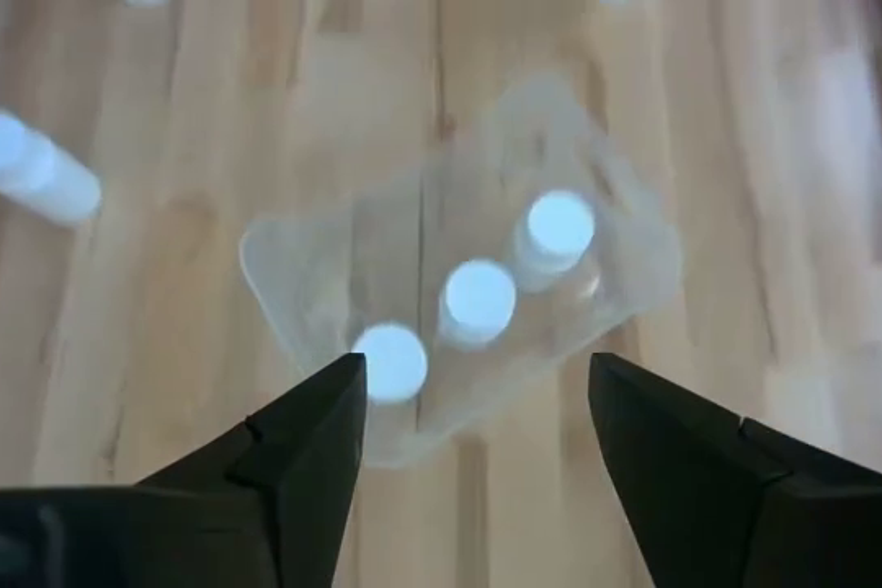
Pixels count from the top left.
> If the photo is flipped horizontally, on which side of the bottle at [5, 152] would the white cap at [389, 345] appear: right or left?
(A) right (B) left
B
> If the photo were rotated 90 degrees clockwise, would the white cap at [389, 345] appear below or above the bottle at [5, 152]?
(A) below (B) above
A
